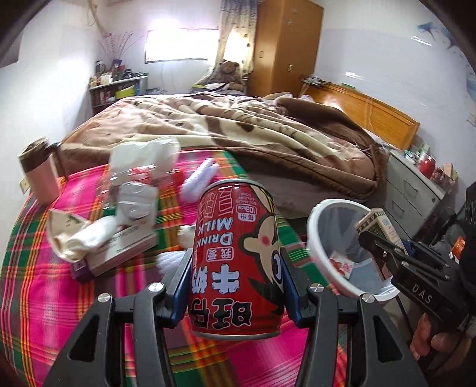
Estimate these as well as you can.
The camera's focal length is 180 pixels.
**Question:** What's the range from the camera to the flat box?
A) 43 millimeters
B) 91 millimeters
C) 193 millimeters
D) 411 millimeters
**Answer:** C

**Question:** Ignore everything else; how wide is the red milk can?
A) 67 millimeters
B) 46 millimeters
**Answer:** B

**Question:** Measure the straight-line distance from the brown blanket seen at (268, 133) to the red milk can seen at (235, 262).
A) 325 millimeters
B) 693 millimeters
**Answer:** B

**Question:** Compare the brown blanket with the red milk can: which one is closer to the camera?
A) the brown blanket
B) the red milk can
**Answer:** B

